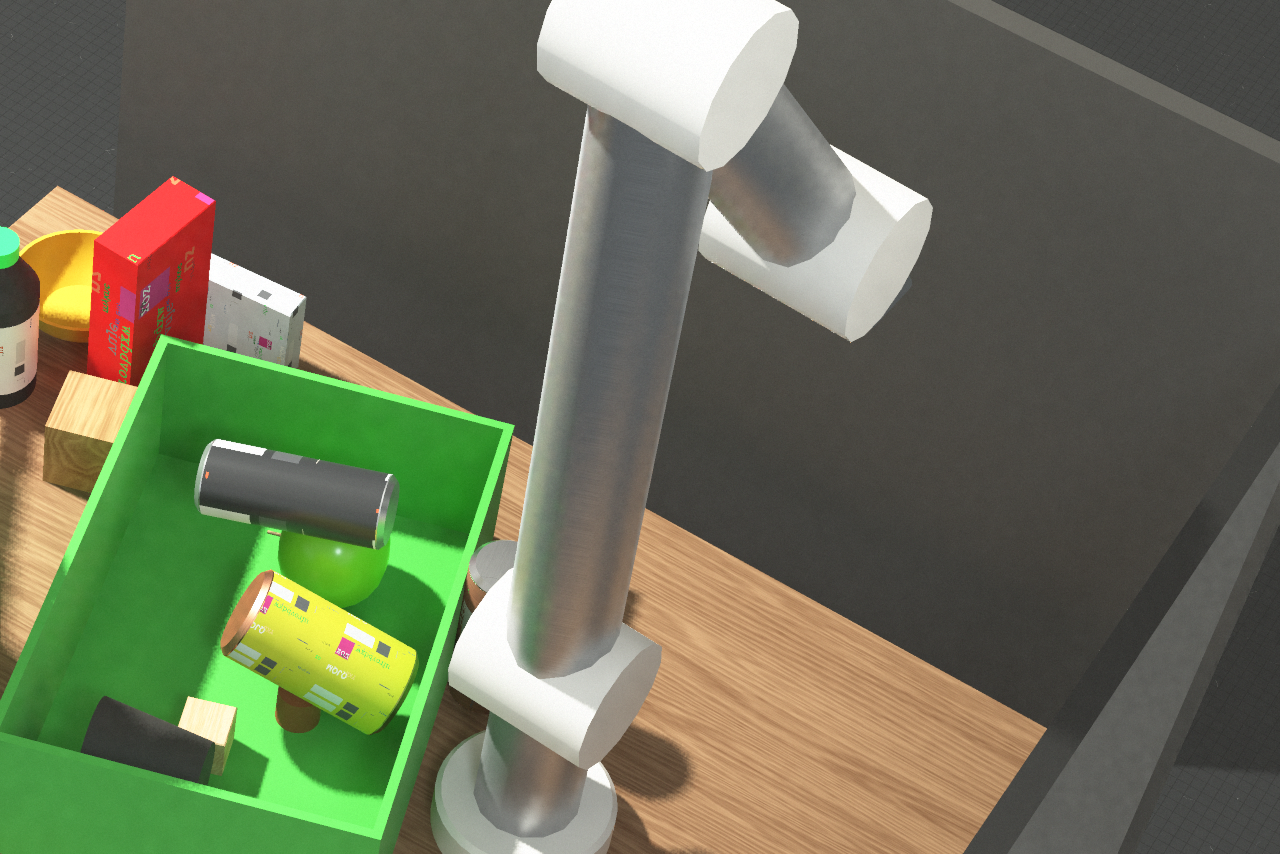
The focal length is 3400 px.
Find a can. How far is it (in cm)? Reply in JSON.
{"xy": [296, 494], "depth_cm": 232.5}
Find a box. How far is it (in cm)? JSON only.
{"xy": [150, 280], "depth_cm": 241.2}
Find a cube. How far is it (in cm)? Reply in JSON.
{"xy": [83, 429], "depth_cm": 243.1}
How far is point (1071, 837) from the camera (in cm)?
212.7
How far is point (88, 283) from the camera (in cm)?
260.5
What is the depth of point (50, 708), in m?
2.326
